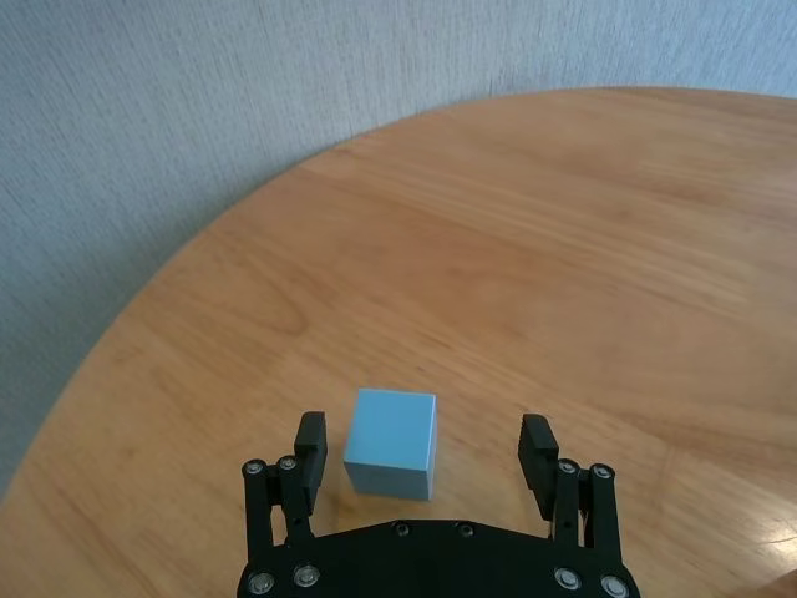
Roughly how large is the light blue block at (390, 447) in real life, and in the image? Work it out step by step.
Actual size: about 4.0 cm
Opposite edges: (386, 495), (395, 391)
Size in the image = sqrt((395 - 386)^2 + (495 - 391)^2) = 104 px
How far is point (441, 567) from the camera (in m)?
0.105
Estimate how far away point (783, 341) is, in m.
0.218
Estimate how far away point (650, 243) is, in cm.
26.6
